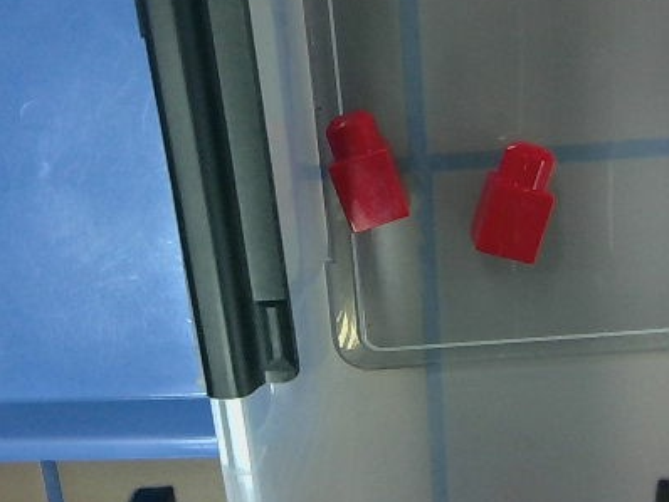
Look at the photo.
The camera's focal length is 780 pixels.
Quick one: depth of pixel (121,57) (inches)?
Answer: About 16 in
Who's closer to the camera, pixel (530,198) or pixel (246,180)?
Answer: Pixel (246,180)
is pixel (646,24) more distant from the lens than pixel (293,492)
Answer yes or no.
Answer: Yes
